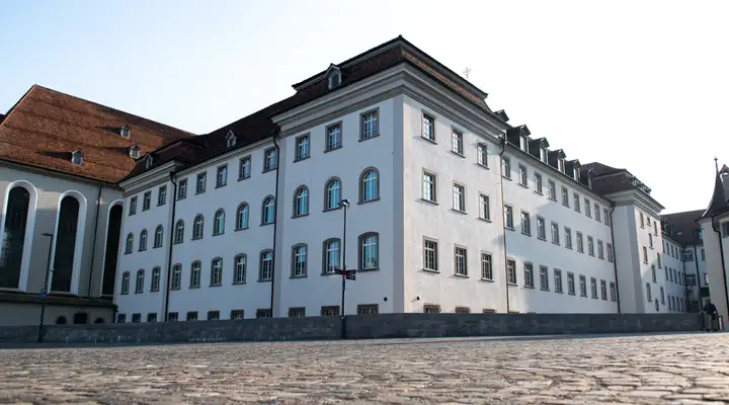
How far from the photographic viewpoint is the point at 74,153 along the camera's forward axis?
4684 cm

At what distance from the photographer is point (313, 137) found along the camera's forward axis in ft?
100

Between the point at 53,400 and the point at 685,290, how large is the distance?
75321 millimetres

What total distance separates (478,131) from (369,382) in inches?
1056

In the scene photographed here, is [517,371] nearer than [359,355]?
Yes

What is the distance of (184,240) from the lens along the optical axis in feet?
127

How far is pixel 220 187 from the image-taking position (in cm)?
3691

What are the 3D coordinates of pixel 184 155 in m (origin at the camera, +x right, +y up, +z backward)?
(-12.45, 3.26, -41.81)

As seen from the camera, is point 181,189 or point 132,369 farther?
point 181,189

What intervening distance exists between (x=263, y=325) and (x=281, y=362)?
12076 mm

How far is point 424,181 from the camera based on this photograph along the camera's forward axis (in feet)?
89.4

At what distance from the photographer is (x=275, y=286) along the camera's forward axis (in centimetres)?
3017

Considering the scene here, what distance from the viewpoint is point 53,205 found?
44.6 metres

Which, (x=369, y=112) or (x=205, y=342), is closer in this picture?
(x=205, y=342)

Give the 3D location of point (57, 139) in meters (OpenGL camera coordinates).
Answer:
(-24.13, 4.97, -47.38)

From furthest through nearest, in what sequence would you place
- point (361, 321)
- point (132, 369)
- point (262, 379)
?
point (361, 321)
point (132, 369)
point (262, 379)

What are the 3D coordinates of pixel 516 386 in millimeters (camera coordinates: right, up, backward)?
(1358, -1637, -5375)

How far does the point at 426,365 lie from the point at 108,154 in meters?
48.0

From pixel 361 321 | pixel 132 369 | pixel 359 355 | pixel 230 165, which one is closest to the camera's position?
pixel 132 369

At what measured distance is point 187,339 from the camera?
71.8ft

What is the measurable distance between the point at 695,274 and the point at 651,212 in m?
25.4

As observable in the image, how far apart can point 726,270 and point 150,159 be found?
4412 cm

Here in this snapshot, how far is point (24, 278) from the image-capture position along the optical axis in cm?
4222
